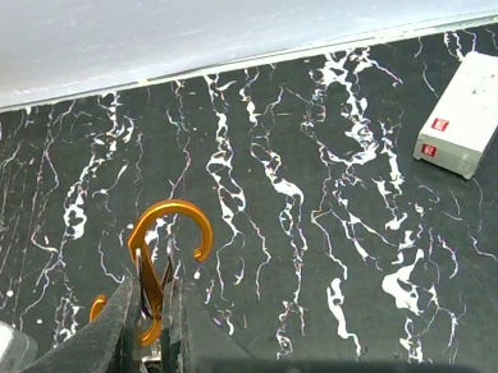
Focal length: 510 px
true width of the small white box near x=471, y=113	5 centimeters
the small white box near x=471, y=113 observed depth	44 centimeters
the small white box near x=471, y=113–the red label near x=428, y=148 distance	5 centimeters
